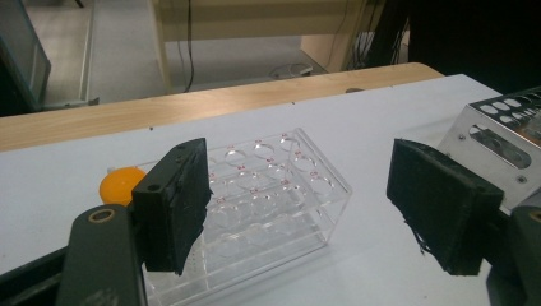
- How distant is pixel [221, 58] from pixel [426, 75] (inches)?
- 68 inches
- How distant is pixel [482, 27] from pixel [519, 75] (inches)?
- 9 inches
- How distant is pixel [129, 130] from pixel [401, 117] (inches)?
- 15 inches
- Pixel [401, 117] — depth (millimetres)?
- 413 millimetres
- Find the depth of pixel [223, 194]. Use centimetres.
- 19 centimetres
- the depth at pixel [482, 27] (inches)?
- 41 inches
